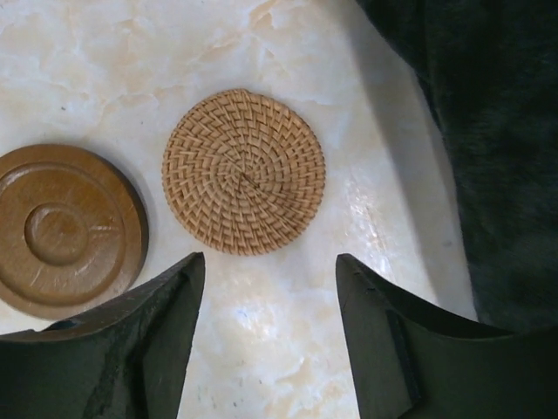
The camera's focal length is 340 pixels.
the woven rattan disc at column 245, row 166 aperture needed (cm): 9.8
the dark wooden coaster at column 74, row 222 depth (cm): 20.8
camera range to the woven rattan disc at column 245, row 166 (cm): 20.5
